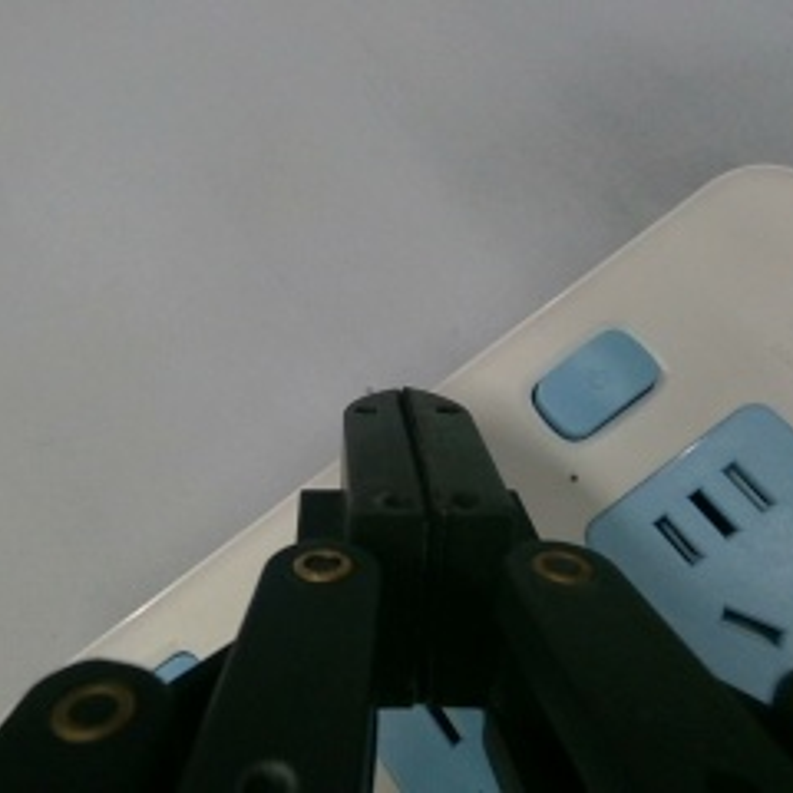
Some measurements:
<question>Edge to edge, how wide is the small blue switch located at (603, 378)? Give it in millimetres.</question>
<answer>It measures about 12 millimetres.</answer>
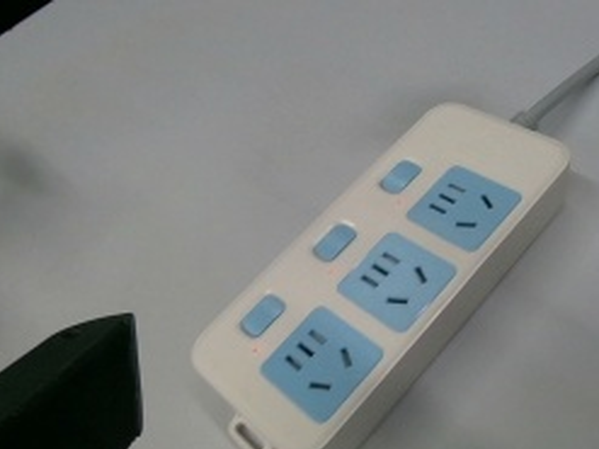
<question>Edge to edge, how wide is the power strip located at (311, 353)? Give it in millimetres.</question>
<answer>It measures about 74 millimetres.</answer>
